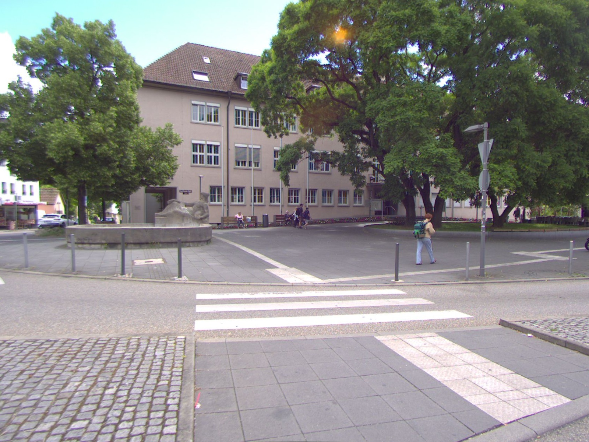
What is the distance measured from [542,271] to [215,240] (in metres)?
11.5

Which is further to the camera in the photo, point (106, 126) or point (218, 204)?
point (218, 204)

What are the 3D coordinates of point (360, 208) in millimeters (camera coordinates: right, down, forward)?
(7149, -1316, 39233)

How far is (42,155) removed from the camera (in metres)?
20.5

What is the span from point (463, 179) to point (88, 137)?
18.8 m

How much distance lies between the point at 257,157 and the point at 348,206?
436 inches

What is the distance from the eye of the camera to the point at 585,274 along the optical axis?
985 cm

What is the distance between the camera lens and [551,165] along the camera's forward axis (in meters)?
17.2

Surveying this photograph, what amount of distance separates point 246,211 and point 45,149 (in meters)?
17.6

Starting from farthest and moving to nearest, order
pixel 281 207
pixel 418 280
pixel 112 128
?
pixel 281 207 → pixel 112 128 → pixel 418 280

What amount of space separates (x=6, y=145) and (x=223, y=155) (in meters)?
16.3

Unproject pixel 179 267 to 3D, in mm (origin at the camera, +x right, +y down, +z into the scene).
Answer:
(-2963, 1165, 9413)

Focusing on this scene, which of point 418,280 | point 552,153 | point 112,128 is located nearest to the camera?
point 418,280

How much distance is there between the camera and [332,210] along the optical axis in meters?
37.8

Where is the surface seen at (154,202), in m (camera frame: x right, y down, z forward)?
(-18.78, -2.33, 49.14)

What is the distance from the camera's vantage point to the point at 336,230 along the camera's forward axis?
22.1 m

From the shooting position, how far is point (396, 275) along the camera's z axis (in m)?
9.31

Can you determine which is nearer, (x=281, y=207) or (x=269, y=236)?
(x=269, y=236)

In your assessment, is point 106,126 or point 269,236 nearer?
point 269,236

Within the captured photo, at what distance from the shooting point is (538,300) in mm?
6923

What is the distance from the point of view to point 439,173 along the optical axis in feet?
54.6

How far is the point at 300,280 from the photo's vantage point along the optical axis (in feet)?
27.9

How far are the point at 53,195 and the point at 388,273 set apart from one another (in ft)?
196
